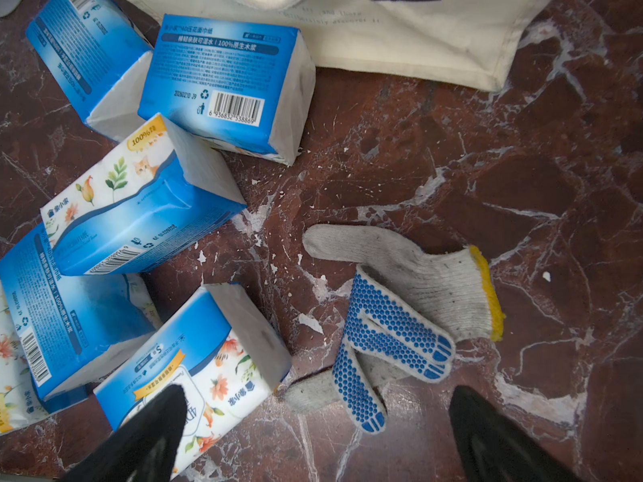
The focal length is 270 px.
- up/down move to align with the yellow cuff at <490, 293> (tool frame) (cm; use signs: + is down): 4.6
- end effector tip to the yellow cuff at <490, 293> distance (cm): 19.0
